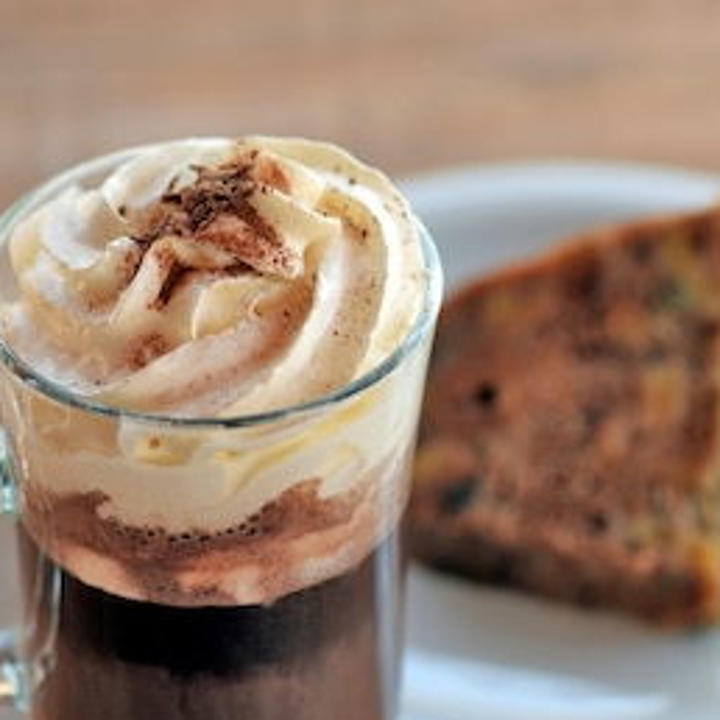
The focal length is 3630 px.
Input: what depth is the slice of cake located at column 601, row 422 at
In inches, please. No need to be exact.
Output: 29 in
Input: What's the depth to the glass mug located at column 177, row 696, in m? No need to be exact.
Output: 0.59 m
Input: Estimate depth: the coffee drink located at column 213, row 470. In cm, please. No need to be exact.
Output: 55 cm
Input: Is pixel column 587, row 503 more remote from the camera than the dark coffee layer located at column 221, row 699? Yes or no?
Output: yes
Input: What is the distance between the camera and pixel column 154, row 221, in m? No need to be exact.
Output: 0.57 m
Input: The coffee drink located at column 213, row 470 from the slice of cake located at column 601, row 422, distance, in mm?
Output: 195 mm
